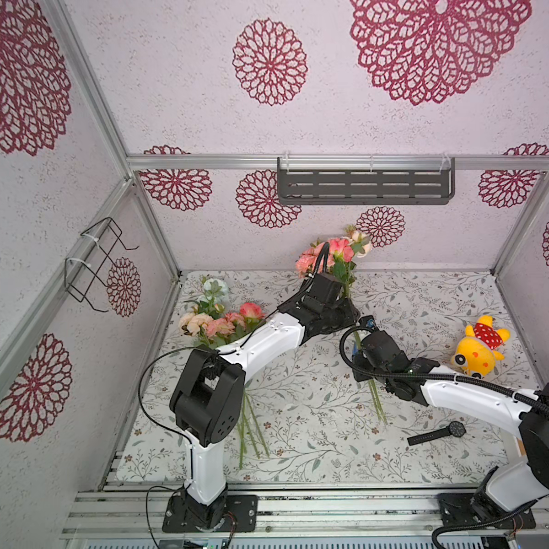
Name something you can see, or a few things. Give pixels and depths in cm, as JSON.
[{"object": "black wristwatch", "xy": [456, 428], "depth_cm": 87.3}]
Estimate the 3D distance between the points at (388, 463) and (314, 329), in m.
0.401
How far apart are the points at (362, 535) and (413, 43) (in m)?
1.082
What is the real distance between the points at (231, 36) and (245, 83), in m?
0.090
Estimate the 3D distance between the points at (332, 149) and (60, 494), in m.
1.044
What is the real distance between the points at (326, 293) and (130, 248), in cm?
56.0
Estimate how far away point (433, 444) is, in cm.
85.7
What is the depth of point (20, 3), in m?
0.636
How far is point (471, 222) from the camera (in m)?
1.131
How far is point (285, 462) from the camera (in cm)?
83.1
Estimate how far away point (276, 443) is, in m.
0.859
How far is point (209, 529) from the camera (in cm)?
66.7
